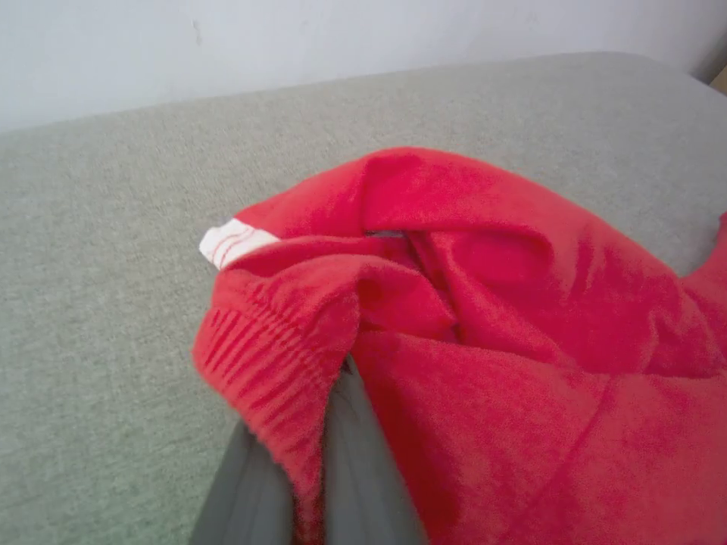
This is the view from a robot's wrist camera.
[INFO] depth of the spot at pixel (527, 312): 145 millimeters
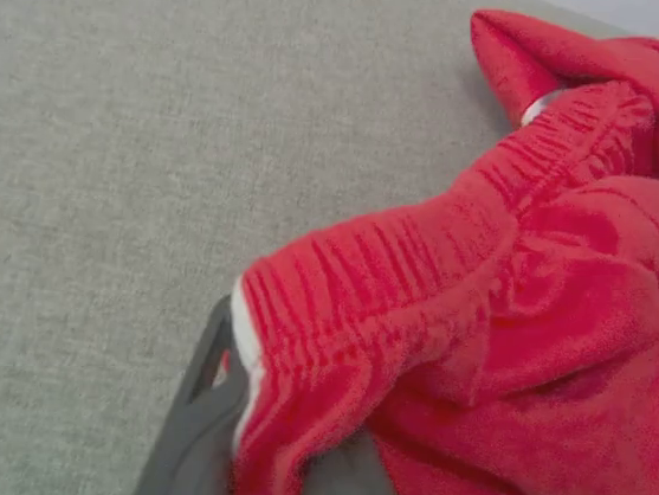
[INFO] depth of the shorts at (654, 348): 129 millimeters
